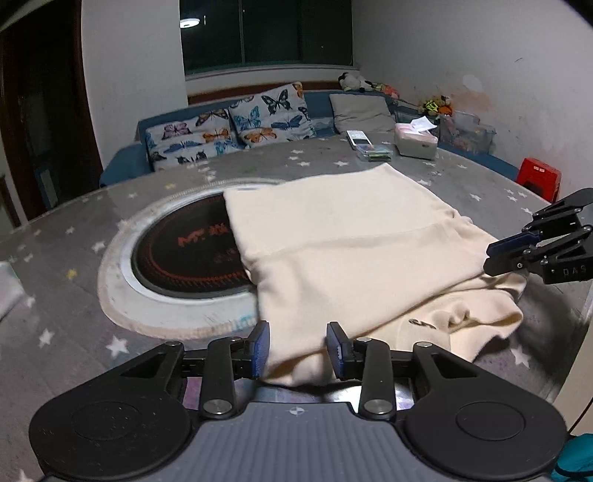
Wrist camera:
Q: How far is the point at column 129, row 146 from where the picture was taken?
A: 148 cm.
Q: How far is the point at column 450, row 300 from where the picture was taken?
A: 20 cm.
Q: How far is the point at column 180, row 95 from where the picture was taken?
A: 167 cm.
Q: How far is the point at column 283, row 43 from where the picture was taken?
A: 230 cm.
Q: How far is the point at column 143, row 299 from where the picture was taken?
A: 23 cm.
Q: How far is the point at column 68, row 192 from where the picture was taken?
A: 253 cm.
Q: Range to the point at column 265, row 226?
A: 31 cm.
